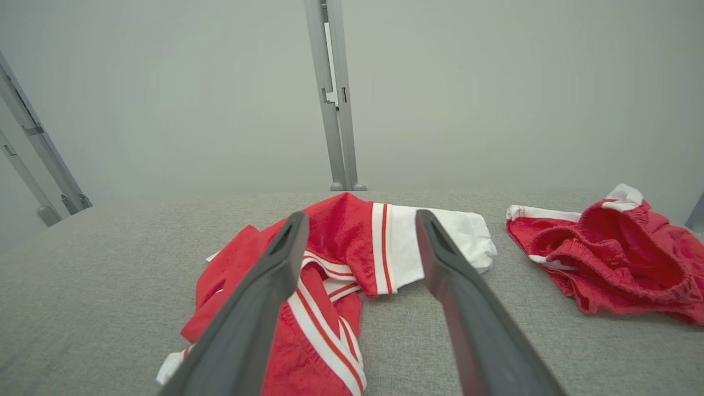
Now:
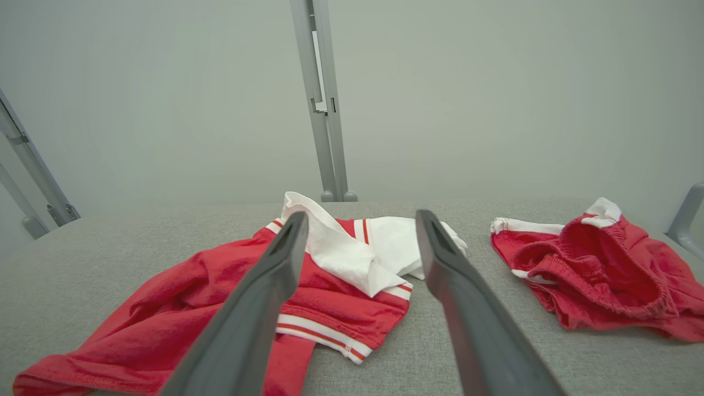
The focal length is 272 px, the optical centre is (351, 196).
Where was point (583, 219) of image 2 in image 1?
[603, 203]
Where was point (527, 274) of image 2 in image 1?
[545, 258]
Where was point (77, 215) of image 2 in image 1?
[89, 204]
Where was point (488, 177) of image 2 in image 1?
[501, 169]
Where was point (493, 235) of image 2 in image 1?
[508, 222]
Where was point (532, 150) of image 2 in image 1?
[546, 141]
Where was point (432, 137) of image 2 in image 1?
[443, 127]
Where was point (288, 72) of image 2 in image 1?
[299, 62]
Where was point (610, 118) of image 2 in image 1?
[628, 109]
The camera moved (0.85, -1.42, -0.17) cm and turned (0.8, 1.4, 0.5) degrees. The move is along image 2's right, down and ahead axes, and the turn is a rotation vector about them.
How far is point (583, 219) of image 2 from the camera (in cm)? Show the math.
In image 1: (603, 203)
Lens distortion: too large to triangulate
Depth ≈ 25.5 cm
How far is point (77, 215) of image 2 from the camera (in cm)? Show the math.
In image 1: (89, 204)
Lens distortion: too large to triangulate
Depth ≈ 98.1 cm
